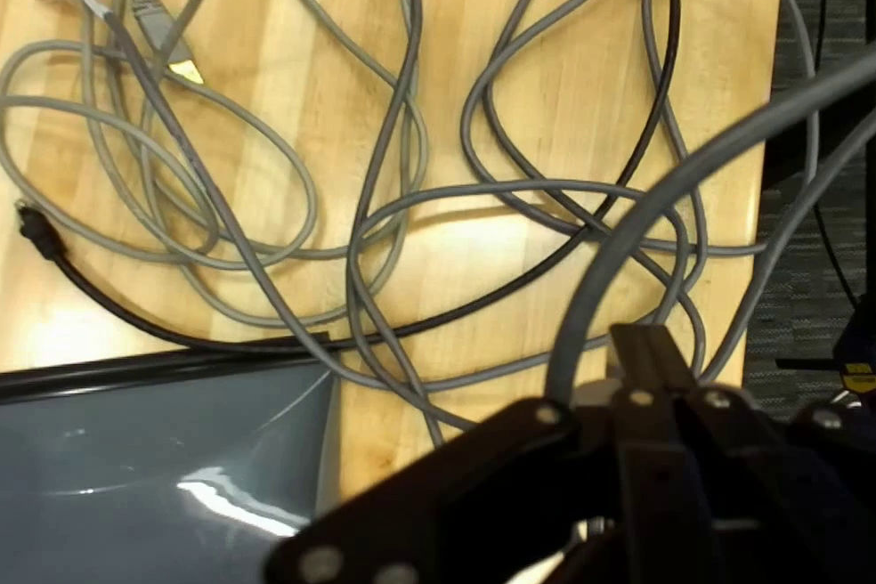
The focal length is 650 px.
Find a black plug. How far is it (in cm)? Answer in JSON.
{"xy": [37, 229], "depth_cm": 32.7}
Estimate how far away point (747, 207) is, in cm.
37.9
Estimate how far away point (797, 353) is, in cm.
137.9
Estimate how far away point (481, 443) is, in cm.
10.9
